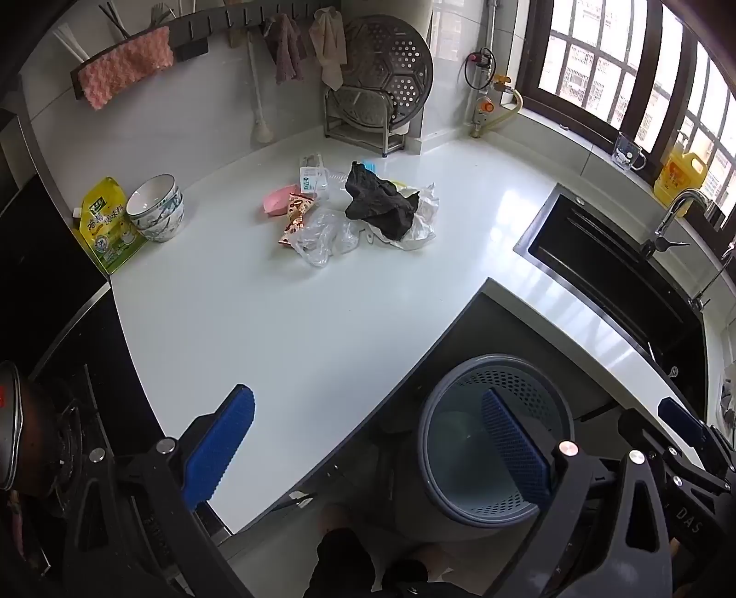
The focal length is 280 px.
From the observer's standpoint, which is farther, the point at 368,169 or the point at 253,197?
the point at 253,197

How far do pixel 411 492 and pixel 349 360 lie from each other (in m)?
0.390

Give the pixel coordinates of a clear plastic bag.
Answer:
(322, 237)

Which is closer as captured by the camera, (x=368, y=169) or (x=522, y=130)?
(x=368, y=169)

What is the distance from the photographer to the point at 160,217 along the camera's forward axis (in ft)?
1.274

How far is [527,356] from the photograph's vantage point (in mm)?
458

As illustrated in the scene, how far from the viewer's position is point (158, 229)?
40.2cm

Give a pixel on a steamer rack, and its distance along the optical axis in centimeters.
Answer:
(377,92), 49.5 centimeters

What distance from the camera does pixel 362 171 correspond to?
431mm

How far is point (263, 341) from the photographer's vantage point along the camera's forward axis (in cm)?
33.6

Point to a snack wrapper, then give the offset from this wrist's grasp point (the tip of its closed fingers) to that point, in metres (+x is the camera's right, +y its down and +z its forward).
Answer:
(295, 216), offset (-0.116, -0.180, 0.292)

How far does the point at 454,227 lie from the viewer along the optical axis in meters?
0.469

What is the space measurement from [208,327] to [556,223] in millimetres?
867

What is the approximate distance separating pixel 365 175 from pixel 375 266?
0.160m

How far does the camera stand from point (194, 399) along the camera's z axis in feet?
0.940

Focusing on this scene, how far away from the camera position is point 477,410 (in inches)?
21.51

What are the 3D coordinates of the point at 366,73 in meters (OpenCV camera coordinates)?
(-0.002, -0.548, 0.488)

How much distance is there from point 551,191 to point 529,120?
25.0cm

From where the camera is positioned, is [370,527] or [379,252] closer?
[379,252]

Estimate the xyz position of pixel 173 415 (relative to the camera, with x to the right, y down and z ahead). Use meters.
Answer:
(-0.243, 0.134, 0.270)

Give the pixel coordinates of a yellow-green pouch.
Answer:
[106, 226]

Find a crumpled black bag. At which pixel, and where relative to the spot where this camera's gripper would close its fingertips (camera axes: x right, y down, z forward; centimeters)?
(380, 203), offset (1.9, -19.3, 27.3)

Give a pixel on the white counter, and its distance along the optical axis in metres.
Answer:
(276,322), 0.352 metres
